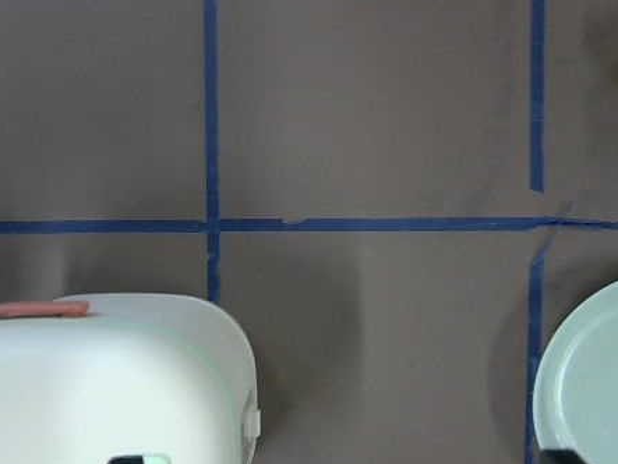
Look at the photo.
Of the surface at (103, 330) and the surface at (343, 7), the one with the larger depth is the surface at (343, 7).
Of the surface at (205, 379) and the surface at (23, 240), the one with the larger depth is the surface at (23, 240).
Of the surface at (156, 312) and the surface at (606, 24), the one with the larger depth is the surface at (606, 24).
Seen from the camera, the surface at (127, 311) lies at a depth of 15.3 inches.
